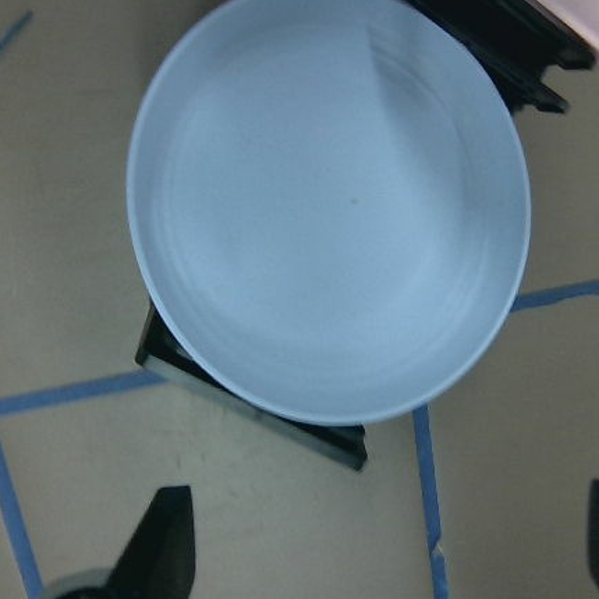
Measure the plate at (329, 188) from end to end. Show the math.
Actual size ≈ 20.1 cm
Opposite edges: (151, 85), (502, 320)
Size in pixels = √((502 − 151)² + (320 − 85)²) = 422 px
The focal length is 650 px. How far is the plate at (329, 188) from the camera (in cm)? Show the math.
Depth = focal length × actual size ÷ size in pixels = 650 × 20.1 ÷ 422 = 31.0 cm
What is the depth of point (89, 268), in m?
0.34
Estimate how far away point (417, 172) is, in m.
0.35
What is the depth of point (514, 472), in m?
0.42
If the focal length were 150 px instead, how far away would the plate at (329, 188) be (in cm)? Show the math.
Depth = focal length × actual size ÷ size in pixels = 150 × 20.1 ÷ 422 = 7.1 cm
